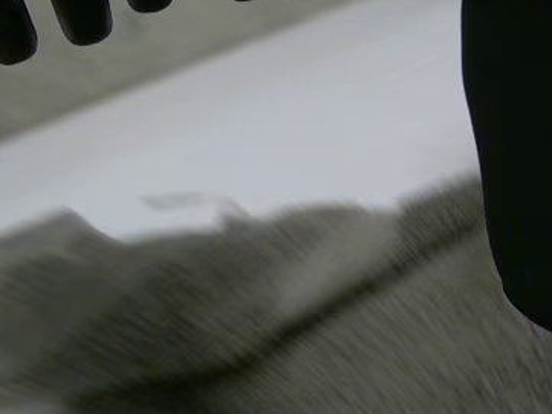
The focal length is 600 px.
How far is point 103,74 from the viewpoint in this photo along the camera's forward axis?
649mm

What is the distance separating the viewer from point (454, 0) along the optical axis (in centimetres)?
82.2

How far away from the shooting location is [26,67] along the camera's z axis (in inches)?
23.40

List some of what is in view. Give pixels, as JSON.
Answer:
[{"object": "towel", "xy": [379, 405]}]

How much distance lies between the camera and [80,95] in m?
0.638
